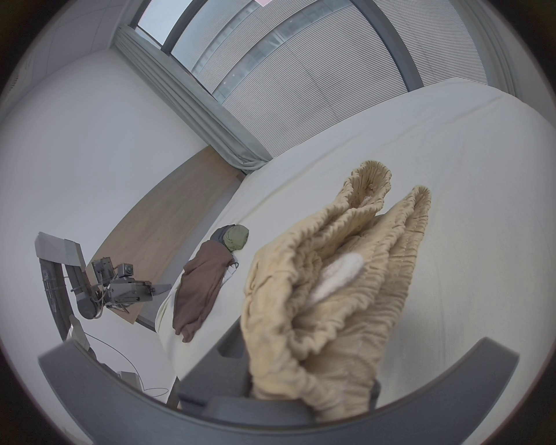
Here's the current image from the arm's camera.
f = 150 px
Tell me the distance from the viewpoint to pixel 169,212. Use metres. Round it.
Around 0.86 metres.
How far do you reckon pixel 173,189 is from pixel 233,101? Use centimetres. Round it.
Around 89 centimetres.
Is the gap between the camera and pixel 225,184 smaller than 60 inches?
Yes.
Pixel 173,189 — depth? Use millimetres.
Around 912 millimetres.
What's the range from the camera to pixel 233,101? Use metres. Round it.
Around 1.04 metres.
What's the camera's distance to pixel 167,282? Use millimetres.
Around 747 millimetres.
